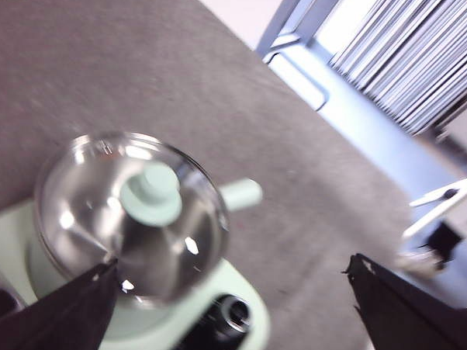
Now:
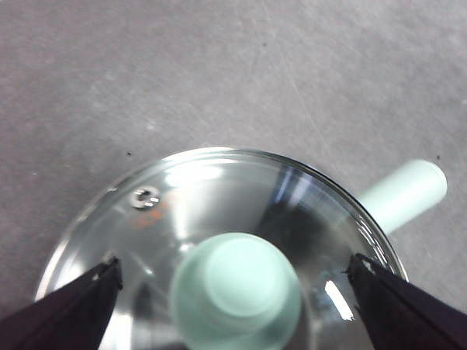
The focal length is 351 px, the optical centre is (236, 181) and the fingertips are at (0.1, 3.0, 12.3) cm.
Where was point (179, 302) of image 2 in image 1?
[124, 192]
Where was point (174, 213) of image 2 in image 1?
[118, 162]
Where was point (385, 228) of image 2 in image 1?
[227, 208]
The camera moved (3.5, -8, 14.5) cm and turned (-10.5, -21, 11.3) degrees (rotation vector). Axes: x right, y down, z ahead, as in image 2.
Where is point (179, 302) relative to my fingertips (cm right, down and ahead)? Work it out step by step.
Same point in image 1: (124, 192)
Lens distortion: small
With the camera's turn undone = (124, 192) rotated by (10.5, 21, -11.3) degrees = (253, 136)
Parallax in y = 136 - 302 = -166 px
Pixels from centre = 136 - 181 = -45 px
Depth = (focal length × move down - pixels from centre × move ahead) / parallax = (351 × (-8) - (-45) × 14.5) / (-166) = (-2808 - (-652.5)) / (-166) = -2155.5 / (-166) = 13.0 cm
Right of the camera = (x - centre x) × depth / focal length = (179 - 236) × 13.0 / 351 = -2.1 cm
Down from the camera = (y - centre y) × depth / focal length = (302 - 181) × 13.0 / 351 = 4.5 cm
Offset = (right, down, depth) - fingertips = (-2.1, 4.5, 13.0) - (0.1, 3.0, 12.3) = (-2.2, 1.5, 0.7) cm
Between the fingers? maybe
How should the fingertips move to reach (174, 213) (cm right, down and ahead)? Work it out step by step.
Same point in image 1: (118, 162)
Lens distortion: small
With the camera's turn undone = (118, 162) rotated by (10.5, 21, -11.3) degrees = (242, 109)
Parallax in y = 109 - 213 = -104 px
Pixels from centre = 109 - 181 = -72 px
Depth = (focal length × move down - pixels from centre × move ahead) / parallax = (351 × (-8) - (-72) × 14.5) / (-104) = (-2808 - (-1044)) / (-104) = -1764 / (-104) = 17.0 cm
Right of the camera = (x - centre x) × depth / focal length = (174 - 236) × 17.0 / 351 = -3.0 cm
Down from the camera = (y - centre y) × depth / focal length = (213 - 181) × 17.0 / 351 = 1.5 cm
Offset = (right, down, depth) - fingertips = (-3.0, 1.5, 17.0) - (0.1, 3.0, 12.3) = (-3.1, -1.5, 4.7) cm
Between the fingers? no
